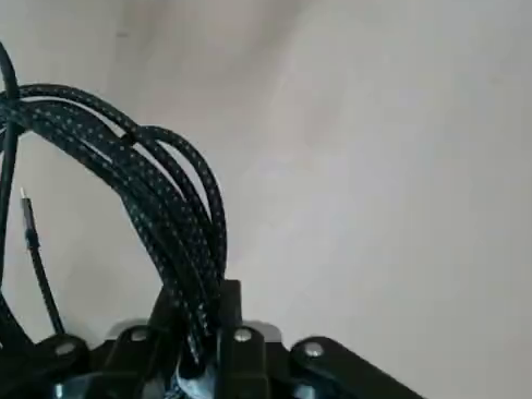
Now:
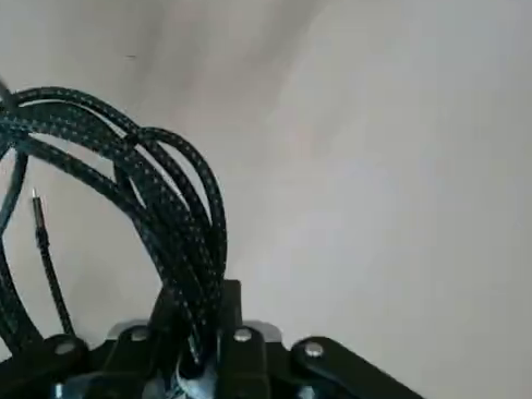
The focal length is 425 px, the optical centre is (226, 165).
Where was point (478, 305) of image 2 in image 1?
[494, 285]
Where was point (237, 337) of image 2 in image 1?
on the gripper
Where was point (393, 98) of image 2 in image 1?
[405, 71]
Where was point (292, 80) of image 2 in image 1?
[299, 55]
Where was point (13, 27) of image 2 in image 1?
[2, 8]
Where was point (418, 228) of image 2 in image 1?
[431, 207]
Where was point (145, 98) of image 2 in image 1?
[144, 79]
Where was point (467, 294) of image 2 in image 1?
[482, 274]
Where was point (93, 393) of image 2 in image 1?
on the gripper
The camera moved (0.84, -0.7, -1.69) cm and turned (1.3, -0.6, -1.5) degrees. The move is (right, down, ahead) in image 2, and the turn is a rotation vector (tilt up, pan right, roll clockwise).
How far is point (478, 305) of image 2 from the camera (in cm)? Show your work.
In image 1: (494, 285)
Lens distortion: small
With the camera's turn undone = (494, 285) rotated by (-1.3, 0.6, 1.5) degrees = (499, 303)
Shift in x = 499 - 478 = 21 px
Pixels from centre = 499 - 226 = 273 px
Depth = (focal length · move right - pixels from centre · move ahead) / shift = (425 · 0.84 - 273 · (-1.69)) / 21 = (357 - (-461.37)) / 21 = 818.37 / 21 = 39.0 cm
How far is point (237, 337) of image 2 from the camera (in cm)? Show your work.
In image 1: it moves with the camera, so can't triangulate
Depth by eye ≈ 10.9 cm
